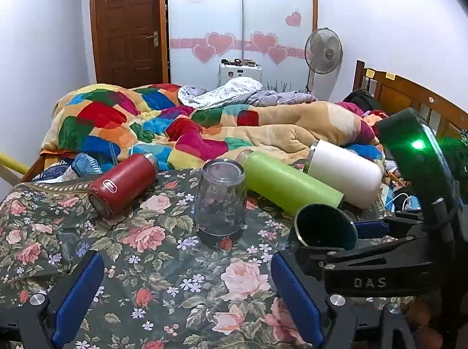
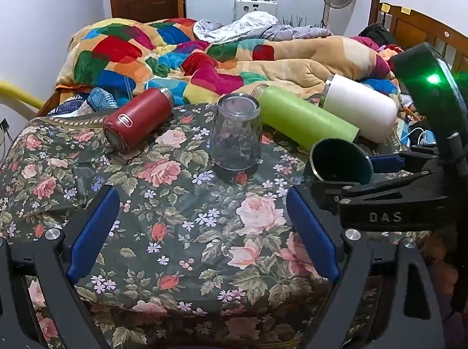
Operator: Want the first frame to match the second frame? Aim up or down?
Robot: down
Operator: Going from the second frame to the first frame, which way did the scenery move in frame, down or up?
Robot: down
